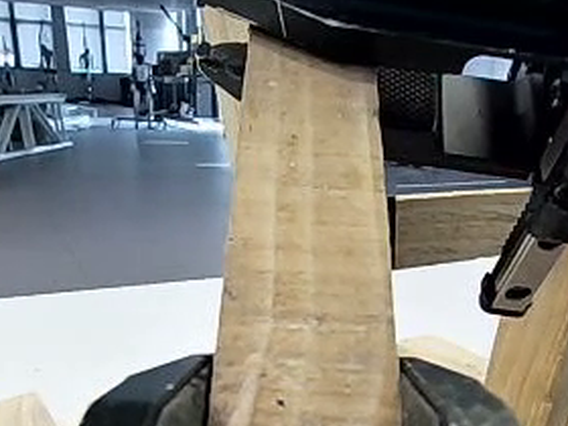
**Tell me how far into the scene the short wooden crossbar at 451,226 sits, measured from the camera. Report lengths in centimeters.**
It's 20.7 centimeters away.

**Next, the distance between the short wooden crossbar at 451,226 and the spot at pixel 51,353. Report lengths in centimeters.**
Around 30.9 centimeters, point to point.

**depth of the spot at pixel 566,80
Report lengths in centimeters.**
The depth is 14.7 centimeters.

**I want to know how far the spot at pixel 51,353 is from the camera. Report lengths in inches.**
It's 16.3 inches away.

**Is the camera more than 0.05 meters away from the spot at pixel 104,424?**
yes

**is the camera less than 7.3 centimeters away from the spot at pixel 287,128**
no

